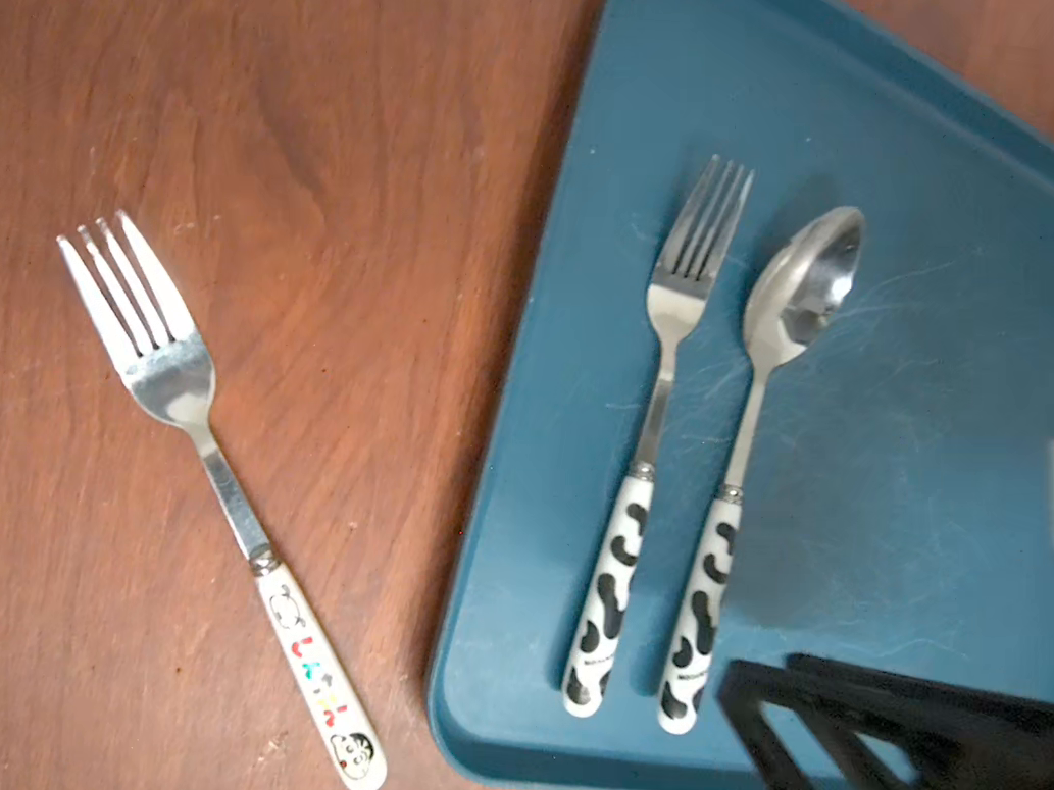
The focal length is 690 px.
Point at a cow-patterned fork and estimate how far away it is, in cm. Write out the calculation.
Pixel: (712, 209)
Edges: (565, 704), (721, 159)
Apparent size = √((721 − 565)² + (704 − 159)²) = 567 px
True size ≈ 18.3 cm
Distance from the camera = focal length × true size ÷ apparent size = 690 × 18.3 ÷ 567 = 22.3 cm
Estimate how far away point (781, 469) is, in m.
0.265
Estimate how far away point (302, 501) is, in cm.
21.0
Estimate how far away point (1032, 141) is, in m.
0.272
